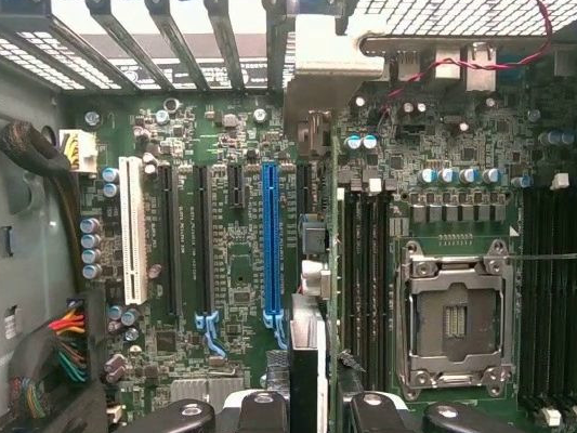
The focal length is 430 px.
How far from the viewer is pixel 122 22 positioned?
159mm

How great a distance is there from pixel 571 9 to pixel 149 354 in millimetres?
288

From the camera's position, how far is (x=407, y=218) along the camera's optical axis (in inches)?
10.43

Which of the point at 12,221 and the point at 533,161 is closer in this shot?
the point at 12,221

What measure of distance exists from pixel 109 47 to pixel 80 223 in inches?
4.55

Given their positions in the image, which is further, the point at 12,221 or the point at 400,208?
the point at 400,208

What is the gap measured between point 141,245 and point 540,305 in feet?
0.83

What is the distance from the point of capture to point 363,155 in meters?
0.26

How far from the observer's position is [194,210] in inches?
10.17

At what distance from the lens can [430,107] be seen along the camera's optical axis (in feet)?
0.86

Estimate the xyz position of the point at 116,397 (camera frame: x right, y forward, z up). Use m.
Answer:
(-0.107, 0.260, -0.113)

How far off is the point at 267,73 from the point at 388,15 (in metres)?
0.06

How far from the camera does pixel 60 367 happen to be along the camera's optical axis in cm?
22.2

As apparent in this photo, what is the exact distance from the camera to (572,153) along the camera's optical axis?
0.27 metres

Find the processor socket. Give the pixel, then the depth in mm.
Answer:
[455,320], 267 mm

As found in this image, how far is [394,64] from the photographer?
25.0cm

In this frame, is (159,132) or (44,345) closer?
(44,345)

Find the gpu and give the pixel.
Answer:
[307,368]

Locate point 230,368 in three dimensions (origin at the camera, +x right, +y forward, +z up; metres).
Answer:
(-0.037, 0.263, -0.095)
